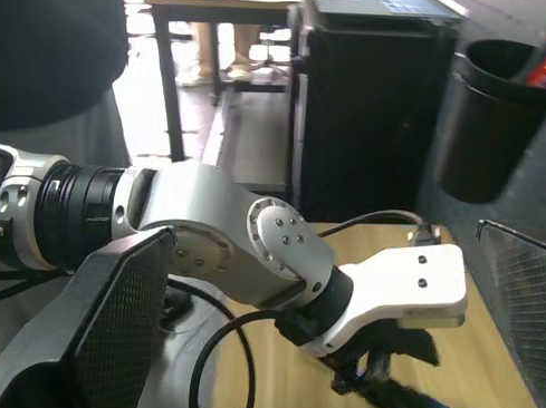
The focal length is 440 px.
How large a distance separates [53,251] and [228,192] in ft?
0.327

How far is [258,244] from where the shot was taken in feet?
0.814

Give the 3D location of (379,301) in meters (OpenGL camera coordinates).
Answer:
(0.064, -0.058, -0.261)

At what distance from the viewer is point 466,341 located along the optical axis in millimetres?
459

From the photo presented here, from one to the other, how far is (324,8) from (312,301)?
2.067 feet

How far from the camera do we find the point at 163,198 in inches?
9.09

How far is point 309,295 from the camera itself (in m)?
0.273

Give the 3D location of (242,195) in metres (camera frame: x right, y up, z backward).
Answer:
(-0.017, 0.005, -0.256)

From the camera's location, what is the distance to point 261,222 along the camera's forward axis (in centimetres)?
25.4

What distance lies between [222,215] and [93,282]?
0.526 ft

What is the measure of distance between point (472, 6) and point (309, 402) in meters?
0.549

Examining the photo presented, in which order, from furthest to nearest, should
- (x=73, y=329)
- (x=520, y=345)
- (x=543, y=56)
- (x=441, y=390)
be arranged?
(x=441, y=390) > (x=543, y=56) > (x=520, y=345) > (x=73, y=329)

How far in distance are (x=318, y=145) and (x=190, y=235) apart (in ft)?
2.142

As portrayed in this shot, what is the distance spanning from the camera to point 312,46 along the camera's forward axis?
0.737m

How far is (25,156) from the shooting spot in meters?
0.249

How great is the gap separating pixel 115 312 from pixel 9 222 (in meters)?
0.194

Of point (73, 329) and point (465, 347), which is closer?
point (73, 329)

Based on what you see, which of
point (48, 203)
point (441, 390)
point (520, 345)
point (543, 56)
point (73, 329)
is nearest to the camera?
point (73, 329)

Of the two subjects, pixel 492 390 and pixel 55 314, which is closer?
pixel 55 314

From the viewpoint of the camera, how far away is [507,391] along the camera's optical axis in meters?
0.412

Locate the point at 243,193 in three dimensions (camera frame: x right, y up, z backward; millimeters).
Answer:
(-17, 6, -258)

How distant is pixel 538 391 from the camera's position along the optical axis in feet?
0.261

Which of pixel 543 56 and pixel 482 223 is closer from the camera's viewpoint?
pixel 482 223
